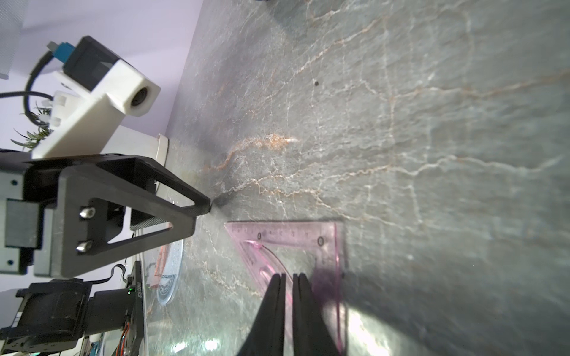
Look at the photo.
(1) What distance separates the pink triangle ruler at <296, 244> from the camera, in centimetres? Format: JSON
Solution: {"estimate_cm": 11.1}
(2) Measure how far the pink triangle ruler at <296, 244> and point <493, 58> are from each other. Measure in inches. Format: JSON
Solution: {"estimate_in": 4.2}
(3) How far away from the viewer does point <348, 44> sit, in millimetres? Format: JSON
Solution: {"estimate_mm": 113}
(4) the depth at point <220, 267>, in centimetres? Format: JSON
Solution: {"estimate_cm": 16.9}
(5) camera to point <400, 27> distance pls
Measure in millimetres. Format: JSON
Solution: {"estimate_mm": 91}
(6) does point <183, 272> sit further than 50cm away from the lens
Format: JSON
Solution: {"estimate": false}
